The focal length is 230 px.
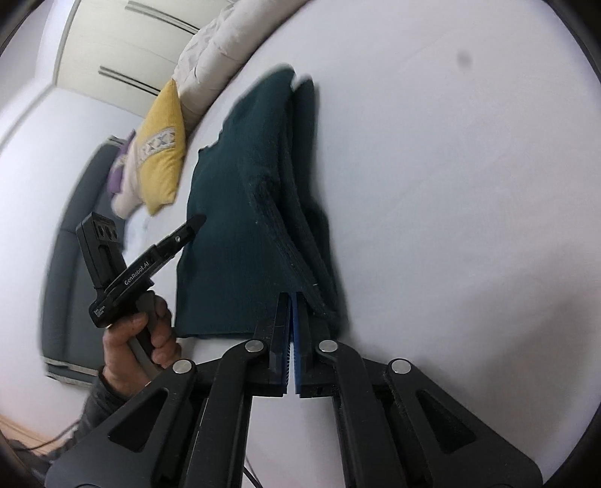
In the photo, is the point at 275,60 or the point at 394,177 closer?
the point at 394,177

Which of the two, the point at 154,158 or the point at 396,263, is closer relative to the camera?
the point at 396,263

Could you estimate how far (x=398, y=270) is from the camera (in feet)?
0.332

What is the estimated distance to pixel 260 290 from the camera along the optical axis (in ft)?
0.526

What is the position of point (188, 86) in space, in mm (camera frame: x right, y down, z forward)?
(-341, -508, 562)

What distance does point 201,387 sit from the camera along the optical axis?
6.0 centimetres

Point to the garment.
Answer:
(233,240)

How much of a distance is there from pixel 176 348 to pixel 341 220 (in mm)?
197

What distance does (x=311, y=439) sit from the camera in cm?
10.2

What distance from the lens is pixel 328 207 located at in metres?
0.143

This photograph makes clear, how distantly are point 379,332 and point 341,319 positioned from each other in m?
0.023

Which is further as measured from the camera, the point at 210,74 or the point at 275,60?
the point at 210,74

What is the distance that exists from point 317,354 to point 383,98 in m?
0.160

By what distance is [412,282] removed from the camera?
9.5cm

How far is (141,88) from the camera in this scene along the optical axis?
166.9 cm

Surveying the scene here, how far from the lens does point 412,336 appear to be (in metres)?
0.087

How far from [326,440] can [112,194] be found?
1546mm

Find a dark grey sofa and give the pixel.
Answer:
[75,233]

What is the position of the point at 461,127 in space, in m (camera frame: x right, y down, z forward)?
(0.085, -0.061, 0.086)
